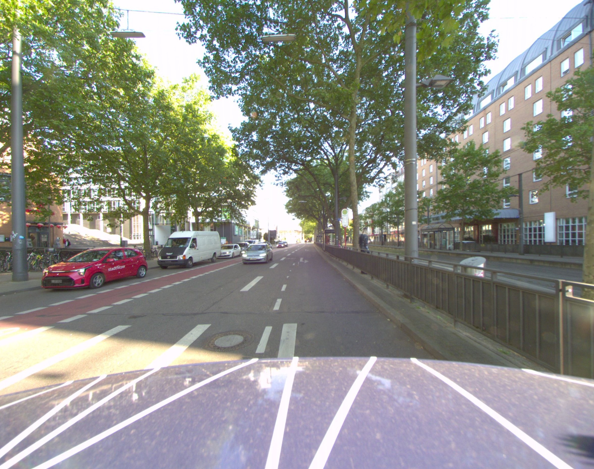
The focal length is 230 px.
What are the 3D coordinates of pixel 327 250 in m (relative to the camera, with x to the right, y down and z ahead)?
(3.13, 1.74, 24.24)

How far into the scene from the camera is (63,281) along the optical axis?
25.4ft

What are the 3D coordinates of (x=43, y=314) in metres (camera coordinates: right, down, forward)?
(-6.52, 2.06, 5.79)

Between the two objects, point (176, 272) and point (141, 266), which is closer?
point (141, 266)

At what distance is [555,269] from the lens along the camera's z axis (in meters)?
12.2

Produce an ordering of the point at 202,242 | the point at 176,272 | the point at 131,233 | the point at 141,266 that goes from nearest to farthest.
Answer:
1. the point at 141,266
2. the point at 176,272
3. the point at 202,242
4. the point at 131,233

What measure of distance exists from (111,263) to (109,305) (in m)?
3.17

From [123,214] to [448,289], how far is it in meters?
31.1

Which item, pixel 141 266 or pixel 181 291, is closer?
pixel 181 291

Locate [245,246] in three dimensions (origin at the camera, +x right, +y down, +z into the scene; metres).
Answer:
(-6.57, 1.59, 28.84)

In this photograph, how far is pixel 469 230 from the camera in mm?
41596

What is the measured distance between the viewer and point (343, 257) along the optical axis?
12934mm

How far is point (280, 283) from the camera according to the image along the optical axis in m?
8.96

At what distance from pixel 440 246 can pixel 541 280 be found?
21.2 meters

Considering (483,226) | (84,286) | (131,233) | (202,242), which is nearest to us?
(84,286)

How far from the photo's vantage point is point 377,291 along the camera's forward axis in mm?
6622

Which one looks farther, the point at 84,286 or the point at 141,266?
the point at 141,266

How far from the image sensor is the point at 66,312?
5.84 metres

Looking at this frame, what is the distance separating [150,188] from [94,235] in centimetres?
5024

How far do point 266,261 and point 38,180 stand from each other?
43.3 ft

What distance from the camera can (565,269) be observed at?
11854 millimetres

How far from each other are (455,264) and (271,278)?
40.6 feet

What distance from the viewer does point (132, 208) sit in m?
22.1
